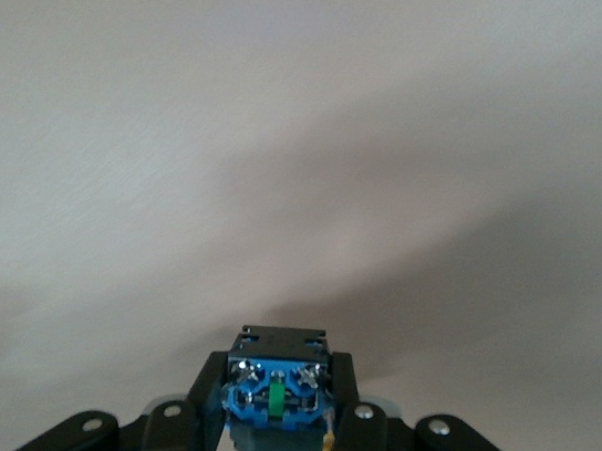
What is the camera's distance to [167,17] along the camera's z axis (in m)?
0.17

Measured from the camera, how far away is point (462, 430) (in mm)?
106

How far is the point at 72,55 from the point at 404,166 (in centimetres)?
14.6

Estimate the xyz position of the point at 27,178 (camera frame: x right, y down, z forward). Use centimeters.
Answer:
(-11.8, -2.0, 18.6)

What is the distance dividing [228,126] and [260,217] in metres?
0.04

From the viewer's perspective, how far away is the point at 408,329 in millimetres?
195

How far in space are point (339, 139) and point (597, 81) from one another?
0.11 m

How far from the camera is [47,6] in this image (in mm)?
174

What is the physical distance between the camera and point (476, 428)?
203 mm

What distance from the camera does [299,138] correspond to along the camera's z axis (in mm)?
181

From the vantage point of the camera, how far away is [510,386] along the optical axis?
199 millimetres

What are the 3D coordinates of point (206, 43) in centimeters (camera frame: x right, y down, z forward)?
(-3.9, -7.5, 17.6)

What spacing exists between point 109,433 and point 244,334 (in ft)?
0.20

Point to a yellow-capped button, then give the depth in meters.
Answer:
(278, 397), 0.137 meters

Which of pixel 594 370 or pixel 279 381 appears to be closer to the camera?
pixel 279 381

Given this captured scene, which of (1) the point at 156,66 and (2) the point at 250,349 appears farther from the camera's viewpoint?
(1) the point at 156,66

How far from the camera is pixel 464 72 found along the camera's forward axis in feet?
0.57

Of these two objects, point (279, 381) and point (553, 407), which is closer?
point (279, 381)
